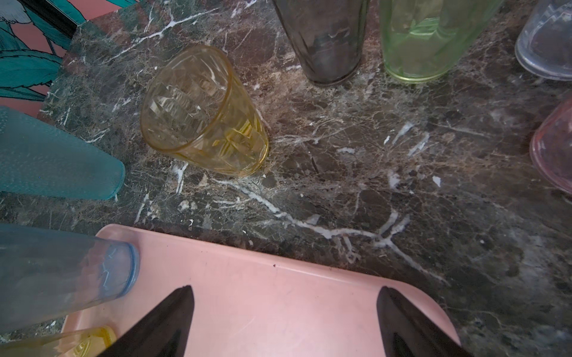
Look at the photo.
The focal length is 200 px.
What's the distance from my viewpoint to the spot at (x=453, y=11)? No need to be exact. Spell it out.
twelve centimetres
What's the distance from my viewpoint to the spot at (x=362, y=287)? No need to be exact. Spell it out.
fifteen centimetres
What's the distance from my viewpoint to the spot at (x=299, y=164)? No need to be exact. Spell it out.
twenty centimetres
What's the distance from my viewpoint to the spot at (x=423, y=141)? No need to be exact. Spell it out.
seventeen centimetres
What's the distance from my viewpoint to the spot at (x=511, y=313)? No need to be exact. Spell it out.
thirteen centimetres
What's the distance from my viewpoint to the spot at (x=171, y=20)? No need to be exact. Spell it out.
thirty-six centimetres
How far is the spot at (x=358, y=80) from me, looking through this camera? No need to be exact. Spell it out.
twenty-one centimetres
